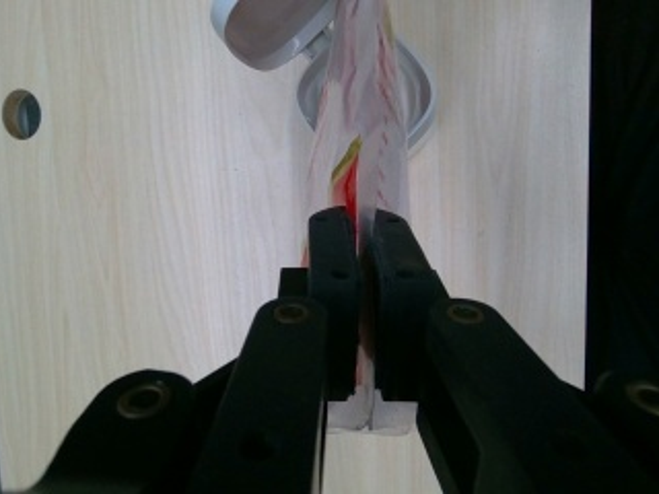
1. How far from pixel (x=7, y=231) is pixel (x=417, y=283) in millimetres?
520
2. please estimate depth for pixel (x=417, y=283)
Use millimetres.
83
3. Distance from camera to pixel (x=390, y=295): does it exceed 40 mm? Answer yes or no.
Yes
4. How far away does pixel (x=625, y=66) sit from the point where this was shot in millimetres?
387
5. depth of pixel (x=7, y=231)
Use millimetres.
463
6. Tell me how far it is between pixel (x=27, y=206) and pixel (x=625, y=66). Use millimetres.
581
